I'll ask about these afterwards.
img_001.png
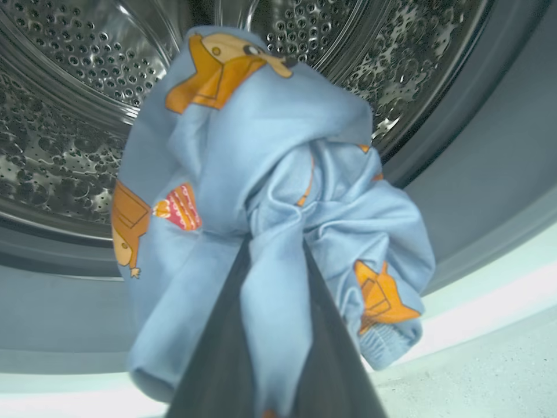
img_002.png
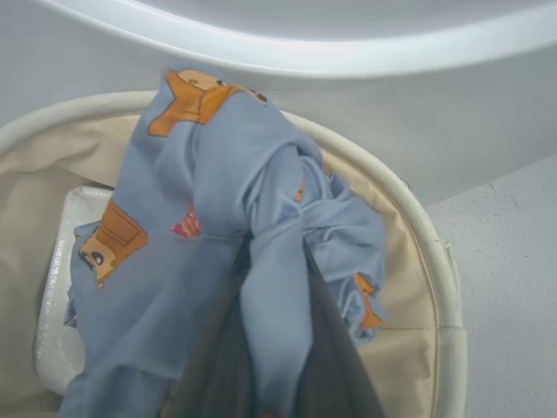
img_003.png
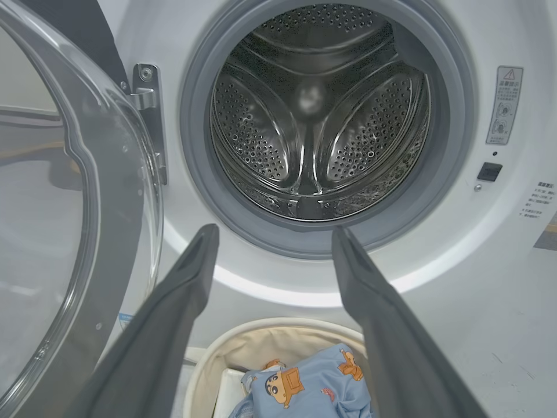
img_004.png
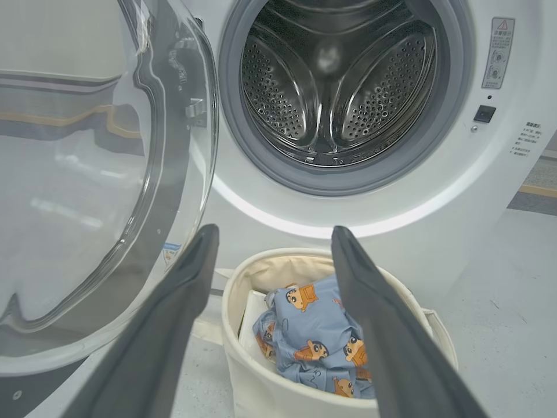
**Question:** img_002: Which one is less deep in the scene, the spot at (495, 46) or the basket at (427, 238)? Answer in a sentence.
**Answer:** Comparing the spot at (495, 46) and the basket at (427, 238), the smaller distance from the camera belongs to the spot at (495, 46).

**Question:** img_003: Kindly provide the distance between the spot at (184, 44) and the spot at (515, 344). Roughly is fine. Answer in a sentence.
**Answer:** Between the spot at (184, 44) and the spot at (515, 344), the distance is 37 in.

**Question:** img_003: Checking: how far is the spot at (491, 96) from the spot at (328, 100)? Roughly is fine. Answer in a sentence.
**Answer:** The estimated distance from the spot at (328, 100) to the spot at (491, 96) is 14 in.

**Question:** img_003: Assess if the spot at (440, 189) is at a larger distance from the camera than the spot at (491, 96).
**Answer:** yes

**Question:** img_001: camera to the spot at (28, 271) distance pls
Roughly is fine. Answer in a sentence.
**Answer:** By my estimate, the spot at (28, 271) is 7 in from the camera.

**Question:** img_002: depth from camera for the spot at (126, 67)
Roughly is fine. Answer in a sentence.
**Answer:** Relative to the camera, the spot at (126, 67) sits at a depth of 7 in.

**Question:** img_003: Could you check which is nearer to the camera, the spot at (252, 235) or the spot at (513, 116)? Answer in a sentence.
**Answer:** Of the two, the spot at (252, 235) and the spot at (513, 116), the one nearest the camera is the spot at (513, 116).

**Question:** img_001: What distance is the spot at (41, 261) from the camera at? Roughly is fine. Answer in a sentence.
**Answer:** The distance between the lens and the spot at (41, 261) is 7 in.

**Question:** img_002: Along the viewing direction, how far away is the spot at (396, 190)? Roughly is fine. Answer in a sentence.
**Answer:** By my estimate, the spot at (396, 190) is 8 in from the camera.

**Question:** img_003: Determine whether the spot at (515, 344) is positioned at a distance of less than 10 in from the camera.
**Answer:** no

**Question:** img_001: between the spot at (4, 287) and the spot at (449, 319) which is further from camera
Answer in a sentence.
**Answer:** Between the spot at (4, 287) and the spot at (449, 319), the more distant from the lens is the spot at (449, 319).

